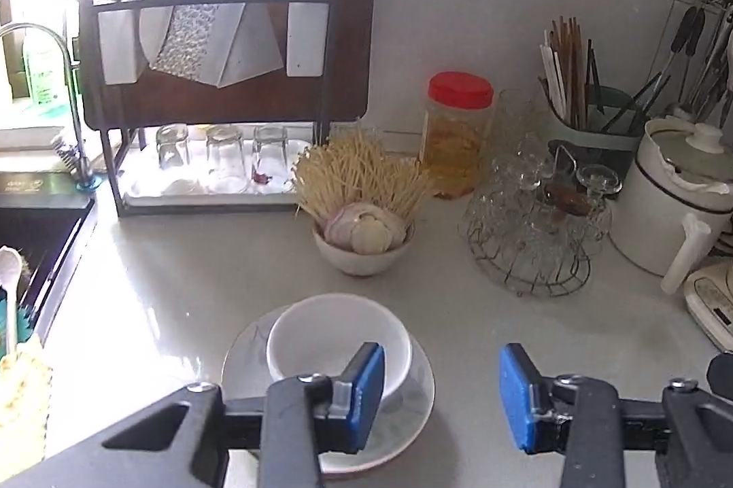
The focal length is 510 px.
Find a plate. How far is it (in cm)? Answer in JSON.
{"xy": [245, 376], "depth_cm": 42.8}
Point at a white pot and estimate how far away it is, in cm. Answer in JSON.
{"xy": [653, 232], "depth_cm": 68.3}
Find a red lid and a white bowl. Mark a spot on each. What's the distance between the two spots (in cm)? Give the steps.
Red lid: pixel (464, 91), depth: about 69.0 cm
White bowl: pixel (321, 330), depth: about 45.8 cm
Offset across the image: about 32.3 cm
Depth offset = 69.0 - 45.8 = 23.2 cm
Distance = sqrt(offset across the image^2 + depth offset^2) = sqrt(32.3^2 + 23.2^2) = 39.8 cm
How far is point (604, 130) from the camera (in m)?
0.740
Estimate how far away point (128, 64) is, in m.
0.487
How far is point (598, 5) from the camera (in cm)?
71.8
